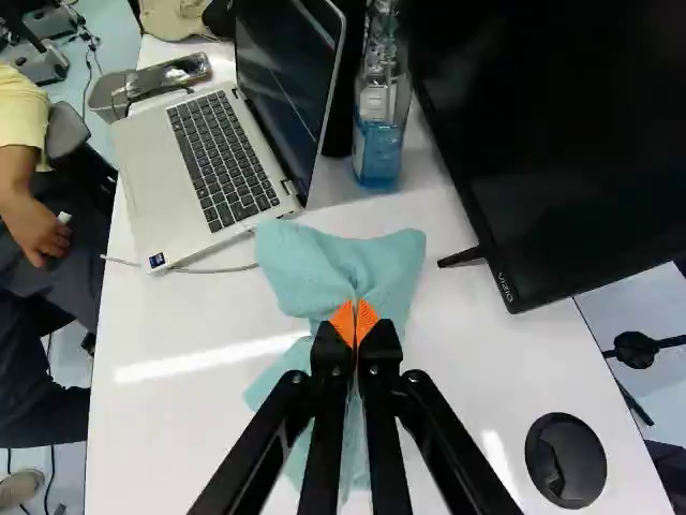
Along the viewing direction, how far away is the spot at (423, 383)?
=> Maybe 11.8 centimeters.
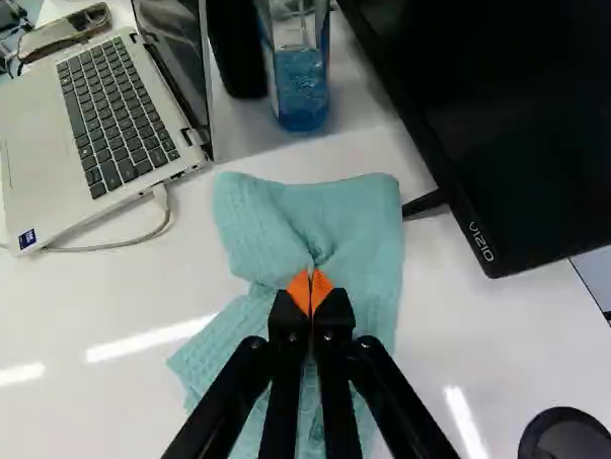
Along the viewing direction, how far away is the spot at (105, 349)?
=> Maybe 21.0 centimeters.
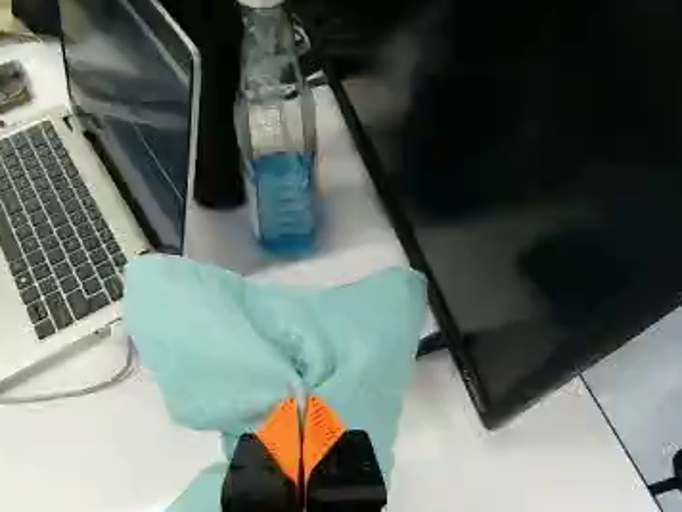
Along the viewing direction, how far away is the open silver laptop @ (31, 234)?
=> Maybe 45.0 centimeters.
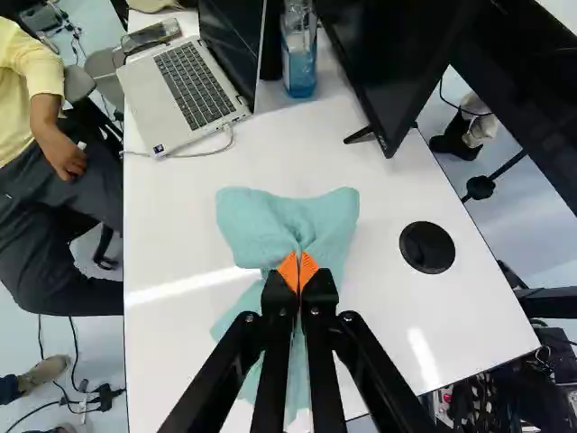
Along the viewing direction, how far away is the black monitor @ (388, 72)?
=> Maybe 30.9 centimeters.
